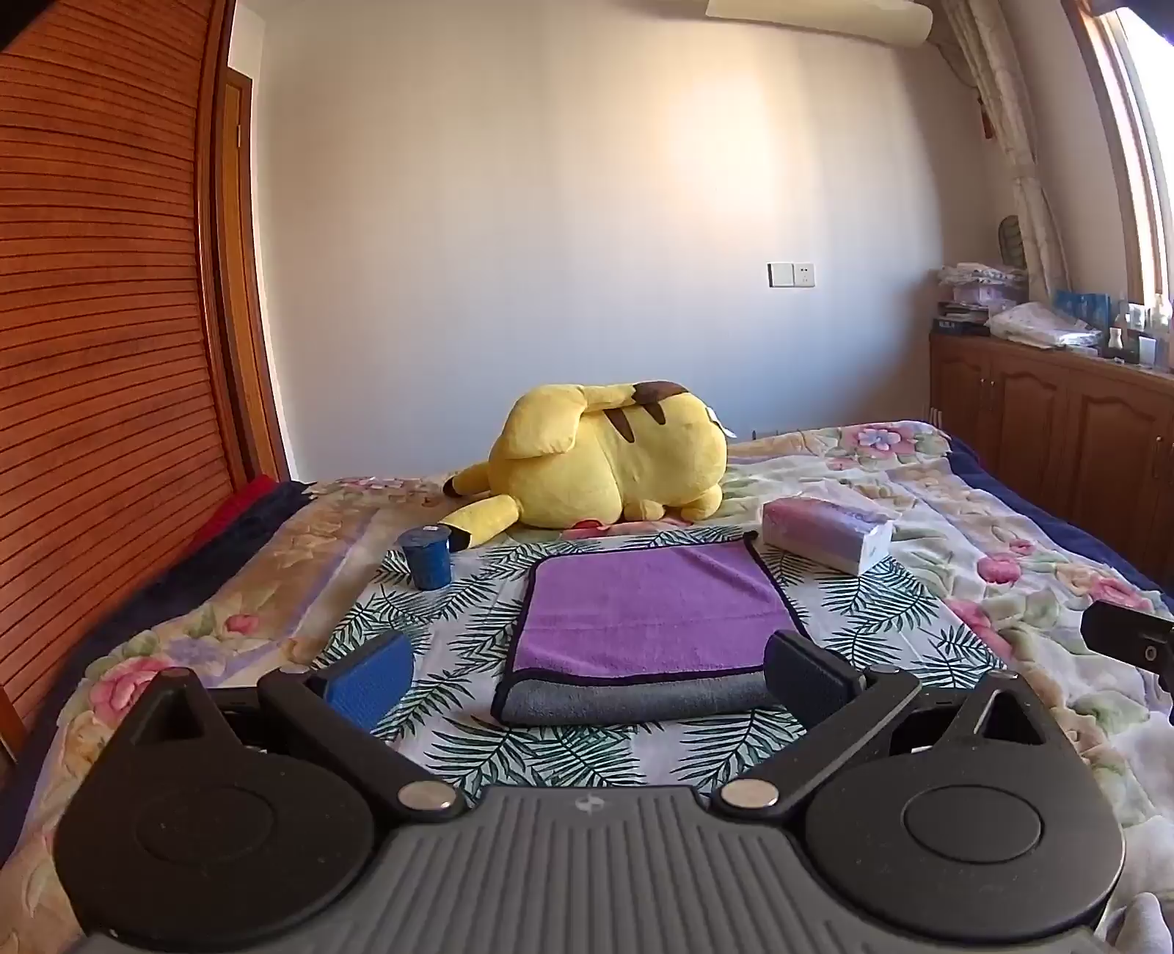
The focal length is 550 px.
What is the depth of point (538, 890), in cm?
4.5
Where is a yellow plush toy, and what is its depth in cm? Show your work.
Position in the image: (613, 452)
Endpoints: (572, 385), (589, 520)
Size in pixels = sqrt((589 - 572)^2 + (520 - 385)^2) = 136 px
True size ≈ 21.1 cm
Distance = focal length * true size / size in pixels = 550 * 21.1 / 136 = 85.3 cm
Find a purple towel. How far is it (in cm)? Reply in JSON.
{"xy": [654, 634], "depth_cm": 51.5}
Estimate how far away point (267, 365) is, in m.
1.69
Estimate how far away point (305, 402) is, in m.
1.79
